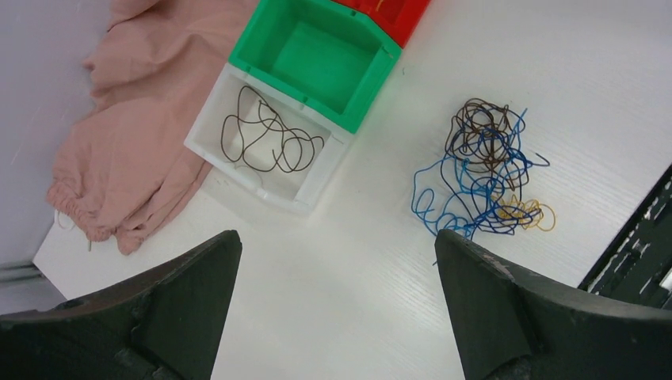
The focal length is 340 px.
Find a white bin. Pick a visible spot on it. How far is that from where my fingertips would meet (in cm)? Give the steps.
Where the fingertips would meet: pixel (337, 234), depth ≈ 14.9 cm
White bin: pixel (262, 190), depth ≈ 40.8 cm
Ahead = object depth − fingertip depth = 40.8 − 14.9 = 25.9 cm
Right of the fingertips ≈ -9.2 cm
Down from the fingertips ≈ -2.0 cm
Distance = √(ahead² + right² + down²) = √(25.9² + (-9.2)² + (-2.0)²) = 27.6 cm
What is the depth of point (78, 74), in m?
0.527
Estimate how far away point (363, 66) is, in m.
0.460
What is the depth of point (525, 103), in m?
0.403
